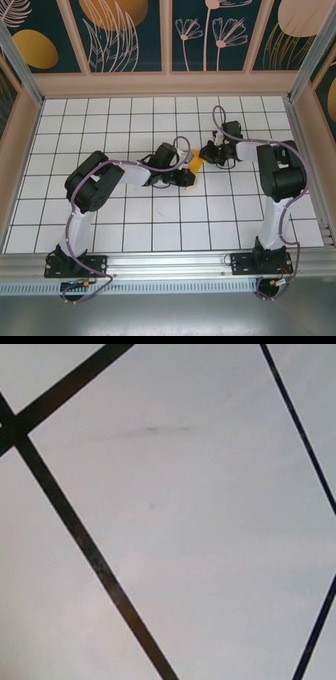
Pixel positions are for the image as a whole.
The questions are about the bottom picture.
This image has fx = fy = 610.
Guess how far pixel (61, 525) is from the lens. Give it in millimetres. Leave out the unit.
Answer:
109
Guess how far pixel (283, 538) is from the lens. Give it in millimetres. Leave out the unit.
Answer:
176
Guess how far pixel (98, 561) is from the lens. Give it in millimetres. Leave out the unit.
Answer:
115
